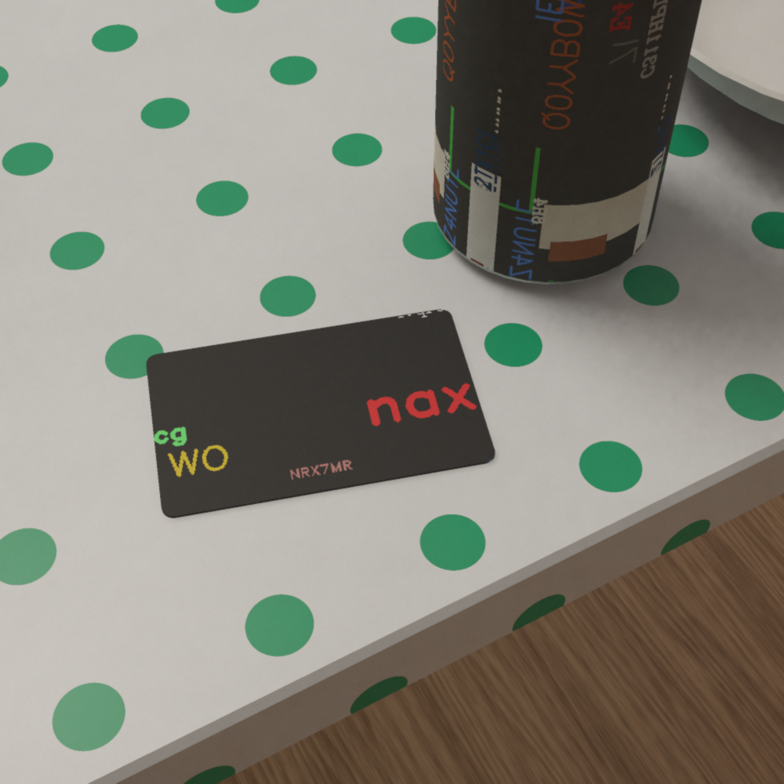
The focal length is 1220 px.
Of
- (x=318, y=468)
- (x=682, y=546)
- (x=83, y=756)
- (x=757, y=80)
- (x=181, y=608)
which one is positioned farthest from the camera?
(x=682, y=546)

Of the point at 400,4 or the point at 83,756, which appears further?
the point at 400,4

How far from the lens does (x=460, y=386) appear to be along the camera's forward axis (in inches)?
12.91

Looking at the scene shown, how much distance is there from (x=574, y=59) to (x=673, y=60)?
1.17 inches

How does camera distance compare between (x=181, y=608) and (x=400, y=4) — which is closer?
(x=181, y=608)

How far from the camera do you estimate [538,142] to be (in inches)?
12.10

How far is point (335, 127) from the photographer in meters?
0.396

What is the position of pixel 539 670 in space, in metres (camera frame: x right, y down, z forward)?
(0.149, 0.283, 1.236)

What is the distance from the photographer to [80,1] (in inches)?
17.36

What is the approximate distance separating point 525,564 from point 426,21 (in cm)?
22.2

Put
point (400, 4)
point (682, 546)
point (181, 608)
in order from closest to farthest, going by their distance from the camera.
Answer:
point (181, 608), point (400, 4), point (682, 546)

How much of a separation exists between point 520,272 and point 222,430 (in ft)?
0.313

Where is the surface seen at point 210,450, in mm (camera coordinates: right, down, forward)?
(-47, 15, 315)

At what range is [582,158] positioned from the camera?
1.018 feet

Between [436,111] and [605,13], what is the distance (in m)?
0.071

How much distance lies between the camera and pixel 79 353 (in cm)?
33.7

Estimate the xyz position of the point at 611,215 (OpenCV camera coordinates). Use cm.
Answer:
(5.9, -4.8, 33.0)

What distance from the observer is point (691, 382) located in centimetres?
32.9

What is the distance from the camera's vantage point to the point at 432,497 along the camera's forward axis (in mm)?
307

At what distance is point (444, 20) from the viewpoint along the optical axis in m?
0.305

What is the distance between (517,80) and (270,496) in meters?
0.119

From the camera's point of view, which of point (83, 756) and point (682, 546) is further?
point (682, 546)

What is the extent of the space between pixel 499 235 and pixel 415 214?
0.042 metres
